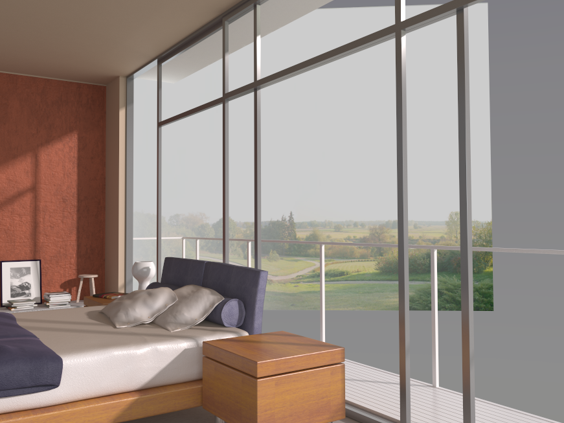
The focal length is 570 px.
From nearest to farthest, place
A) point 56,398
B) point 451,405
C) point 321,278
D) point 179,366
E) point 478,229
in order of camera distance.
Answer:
point 56,398 → point 179,366 → point 451,405 → point 321,278 → point 478,229

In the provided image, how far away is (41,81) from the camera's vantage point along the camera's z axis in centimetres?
744

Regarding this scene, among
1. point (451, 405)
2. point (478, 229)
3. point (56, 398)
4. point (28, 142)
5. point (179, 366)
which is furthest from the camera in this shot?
point (478, 229)

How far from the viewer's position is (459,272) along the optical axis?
76.4 ft

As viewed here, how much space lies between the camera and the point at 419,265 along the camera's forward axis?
23.5 m

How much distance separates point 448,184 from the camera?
23.4 metres

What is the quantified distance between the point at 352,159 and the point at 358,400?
2049 cm

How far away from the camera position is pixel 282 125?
955 inches

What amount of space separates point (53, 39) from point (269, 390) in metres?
4.64

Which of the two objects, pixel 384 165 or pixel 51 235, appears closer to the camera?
pixel 51 235

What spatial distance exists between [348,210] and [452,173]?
4.54 meters

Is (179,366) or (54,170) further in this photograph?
(54,170)

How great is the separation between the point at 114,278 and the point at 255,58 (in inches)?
155

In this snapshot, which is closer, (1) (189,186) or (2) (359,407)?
(2) (359,407)

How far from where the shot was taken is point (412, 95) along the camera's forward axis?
23.7 m

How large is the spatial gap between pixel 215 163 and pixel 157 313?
68.4 feet

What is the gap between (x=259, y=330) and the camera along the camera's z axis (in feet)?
12.5

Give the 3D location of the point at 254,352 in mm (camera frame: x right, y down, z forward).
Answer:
(-147, 750, 3070)

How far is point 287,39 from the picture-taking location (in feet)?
79.8

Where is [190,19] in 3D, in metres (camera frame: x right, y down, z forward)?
(-0.85, -1.79, 5.36)

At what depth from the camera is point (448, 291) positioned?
23.3 m

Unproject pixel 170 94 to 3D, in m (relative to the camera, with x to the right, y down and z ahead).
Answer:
(-4.79, -5.02, 24.83)

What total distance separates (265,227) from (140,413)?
69.0 ft
